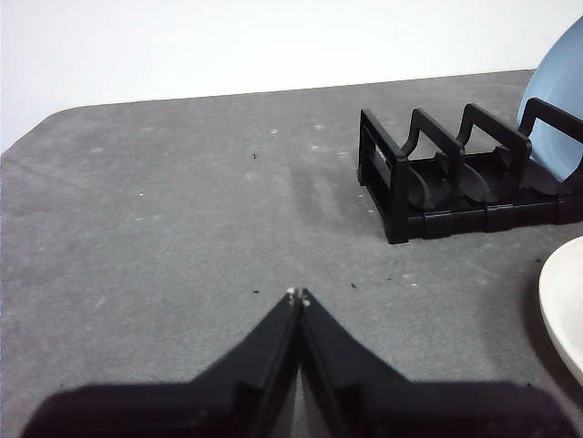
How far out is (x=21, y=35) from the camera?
2.157 ft

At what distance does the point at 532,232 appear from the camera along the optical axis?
1.155 ft

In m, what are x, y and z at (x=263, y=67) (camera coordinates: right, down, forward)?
(-0.061, -0.266, 0.726)

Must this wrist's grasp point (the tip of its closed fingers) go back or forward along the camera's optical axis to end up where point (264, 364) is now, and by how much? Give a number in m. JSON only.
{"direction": "back", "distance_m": 0.039}

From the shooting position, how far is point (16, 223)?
40.4 cm

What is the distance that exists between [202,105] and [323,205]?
0.38 meters

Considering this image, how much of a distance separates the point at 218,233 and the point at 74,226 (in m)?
0.14

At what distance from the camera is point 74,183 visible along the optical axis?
46.9 cm

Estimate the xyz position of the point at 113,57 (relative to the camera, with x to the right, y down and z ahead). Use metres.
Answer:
(-0.307, -0.269, 0.691)

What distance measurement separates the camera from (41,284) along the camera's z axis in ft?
1.07

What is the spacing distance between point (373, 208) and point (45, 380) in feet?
0.94

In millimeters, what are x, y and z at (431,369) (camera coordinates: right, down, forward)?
(78, 87, 243)

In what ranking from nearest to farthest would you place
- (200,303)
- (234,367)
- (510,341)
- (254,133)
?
1. (234,367)
2. (510,341)
3. (200,303)
4. (254,133)

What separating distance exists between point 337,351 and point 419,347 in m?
0.19

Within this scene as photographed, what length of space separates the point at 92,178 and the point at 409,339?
1.295ft

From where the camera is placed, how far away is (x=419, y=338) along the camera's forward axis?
0.860ft

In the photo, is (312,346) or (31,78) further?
(31,78)

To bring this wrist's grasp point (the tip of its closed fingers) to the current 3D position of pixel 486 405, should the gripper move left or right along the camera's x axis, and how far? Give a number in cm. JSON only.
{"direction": "right", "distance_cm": 2.3}

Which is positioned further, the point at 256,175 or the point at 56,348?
the point at 256,175

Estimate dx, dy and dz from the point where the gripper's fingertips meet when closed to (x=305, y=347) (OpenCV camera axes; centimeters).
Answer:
(0.1, 0.2, -2.0)

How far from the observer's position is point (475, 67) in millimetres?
765

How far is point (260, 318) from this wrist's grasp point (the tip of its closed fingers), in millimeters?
167

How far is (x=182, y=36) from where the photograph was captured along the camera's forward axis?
686mm

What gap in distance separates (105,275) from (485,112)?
360 mm

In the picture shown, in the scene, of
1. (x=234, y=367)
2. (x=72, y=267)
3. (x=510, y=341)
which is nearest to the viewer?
(x=234, y=367)

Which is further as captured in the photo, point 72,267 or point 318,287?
point 72,267

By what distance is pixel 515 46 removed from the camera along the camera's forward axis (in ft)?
2.47
